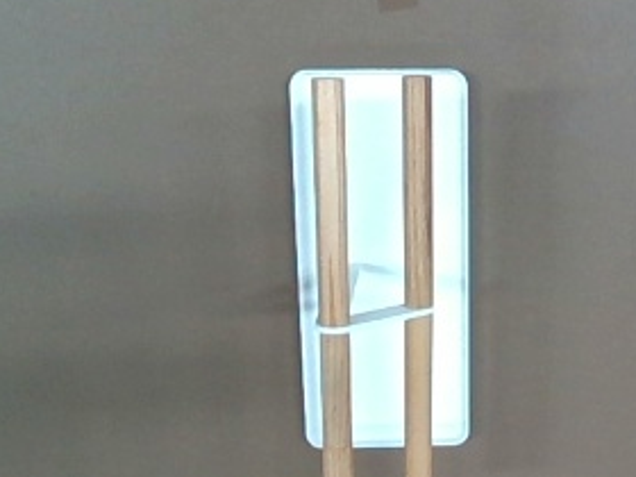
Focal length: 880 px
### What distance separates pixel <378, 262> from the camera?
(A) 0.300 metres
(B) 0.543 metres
(B) 0.543 metres

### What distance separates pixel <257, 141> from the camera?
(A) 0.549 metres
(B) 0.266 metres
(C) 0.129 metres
(A) 0.549 metres

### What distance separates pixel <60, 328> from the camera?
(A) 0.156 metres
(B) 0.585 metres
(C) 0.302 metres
(B) 0.585 metres

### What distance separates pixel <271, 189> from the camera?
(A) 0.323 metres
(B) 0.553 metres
(B) 0.553 metres

